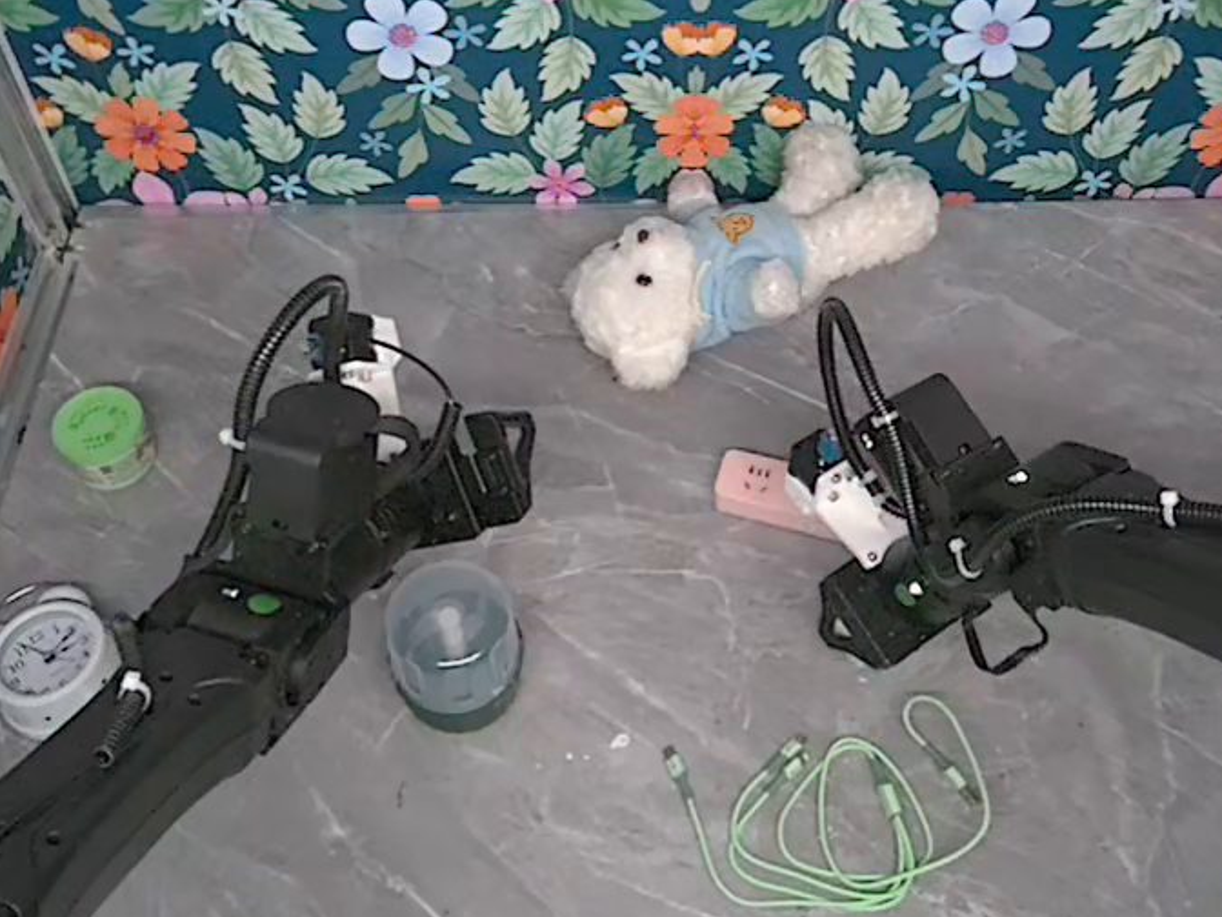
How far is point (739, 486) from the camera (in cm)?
101.3
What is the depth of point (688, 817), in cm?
87.8
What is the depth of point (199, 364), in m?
1.135
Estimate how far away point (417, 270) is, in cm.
118.8
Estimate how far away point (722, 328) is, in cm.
108.2
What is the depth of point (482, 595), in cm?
88.9
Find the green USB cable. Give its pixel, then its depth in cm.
(839, 826), 87.7 cm
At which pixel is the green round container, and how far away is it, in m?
(100, 430), 1.020 m
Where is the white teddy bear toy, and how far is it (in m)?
(648, 292), 1.062 m
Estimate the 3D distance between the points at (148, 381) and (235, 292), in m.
0.118
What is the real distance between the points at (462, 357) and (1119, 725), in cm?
58.1
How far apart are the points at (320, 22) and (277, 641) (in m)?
0.644
